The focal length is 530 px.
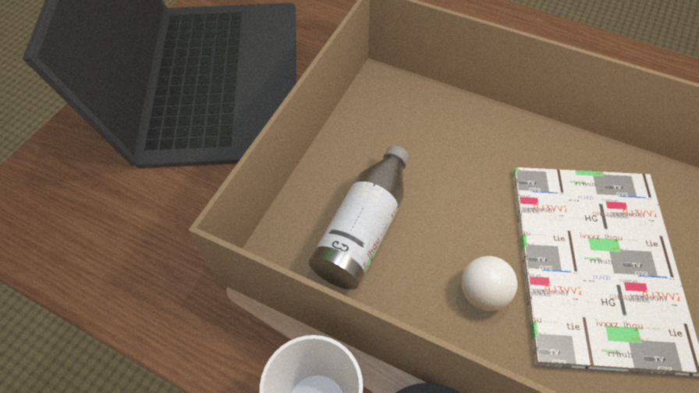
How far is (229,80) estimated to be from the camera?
747 millimetres

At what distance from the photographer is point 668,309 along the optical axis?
55.6cm

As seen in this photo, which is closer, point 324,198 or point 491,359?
point 491,359

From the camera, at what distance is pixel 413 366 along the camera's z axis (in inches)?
20.21

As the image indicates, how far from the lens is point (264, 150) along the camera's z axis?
57.0 cm

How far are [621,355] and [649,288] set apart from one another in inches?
3.43

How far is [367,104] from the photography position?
28.86 inches

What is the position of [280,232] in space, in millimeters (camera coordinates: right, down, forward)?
(-81, 43, 626)

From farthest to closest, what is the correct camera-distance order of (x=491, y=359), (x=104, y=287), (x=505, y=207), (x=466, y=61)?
(x=466, y=61), (x=505, y=207), (x=104, y=287), (x=491, y=359)

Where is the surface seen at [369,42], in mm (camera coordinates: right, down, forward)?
(28, -220, 757)

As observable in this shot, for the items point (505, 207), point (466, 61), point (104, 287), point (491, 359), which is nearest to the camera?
point (491, 359)

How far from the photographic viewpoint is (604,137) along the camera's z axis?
2.293ft

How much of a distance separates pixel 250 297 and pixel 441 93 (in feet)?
1.26

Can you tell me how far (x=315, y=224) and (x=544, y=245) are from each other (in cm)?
26.4

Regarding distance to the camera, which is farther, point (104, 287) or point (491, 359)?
point (104, 287)

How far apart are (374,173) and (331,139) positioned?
0.404 ft

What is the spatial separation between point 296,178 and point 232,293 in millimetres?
165

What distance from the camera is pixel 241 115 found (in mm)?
714

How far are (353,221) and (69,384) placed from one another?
1.24 meters

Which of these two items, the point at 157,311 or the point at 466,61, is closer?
the point at 157,311

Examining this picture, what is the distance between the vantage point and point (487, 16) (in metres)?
0.83

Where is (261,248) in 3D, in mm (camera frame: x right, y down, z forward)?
(-102, 60, 615)

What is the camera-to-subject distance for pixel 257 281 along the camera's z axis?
1.720ft
